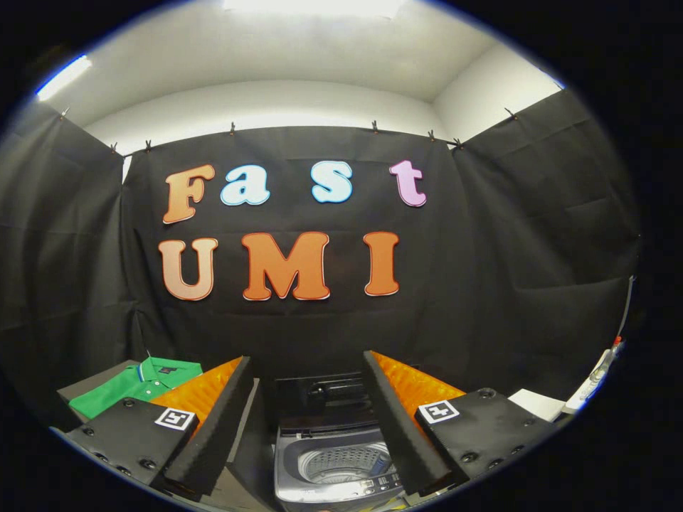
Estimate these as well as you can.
### What's the distance from my viewpoint to the spot at pixel x=499, y=222?
Around 102.9cm

### depth of the spot at pixel x=292, y=338
Around 95.7cm

### Need depth of the spot at pixel x=427, y=352 from the camera.
Around 103.6cm

